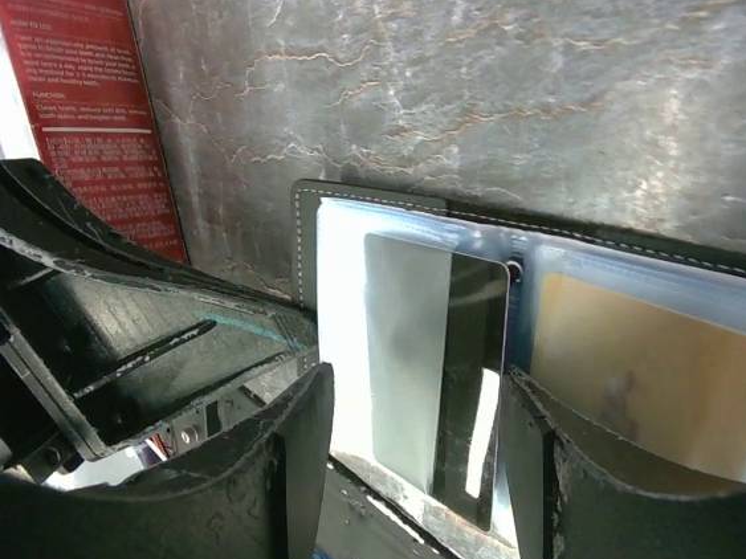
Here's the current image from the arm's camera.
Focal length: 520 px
Question: How far is the orange-gold credit card seen at (649,379) displaced sideways from the gripper fingers?
Answer: 5.5 cm to the right

Question: How far are the fingers' ends from the red printed label seen at (94,115)?
Answer: approx. 20.1 cm

Question: How long is a straight line from the fingertips to the pale grey-blue credit card seen at (431,372)?
Answer: approx. 1.1 cm

